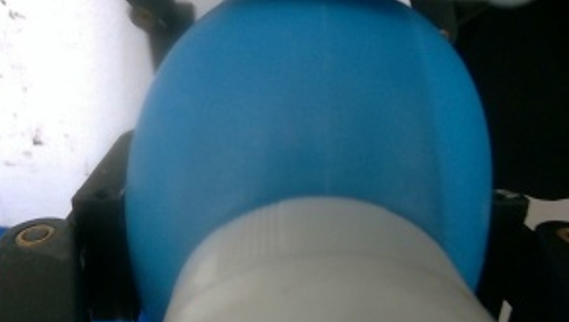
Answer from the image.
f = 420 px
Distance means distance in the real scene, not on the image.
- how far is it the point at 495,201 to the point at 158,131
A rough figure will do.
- 7 centimeters.
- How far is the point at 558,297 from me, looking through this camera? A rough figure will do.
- 8 centimeters.
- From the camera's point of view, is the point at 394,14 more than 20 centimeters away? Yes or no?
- No.
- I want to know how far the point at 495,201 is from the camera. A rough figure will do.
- 10 centimeters.
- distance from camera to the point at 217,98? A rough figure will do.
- 8 centimeters.
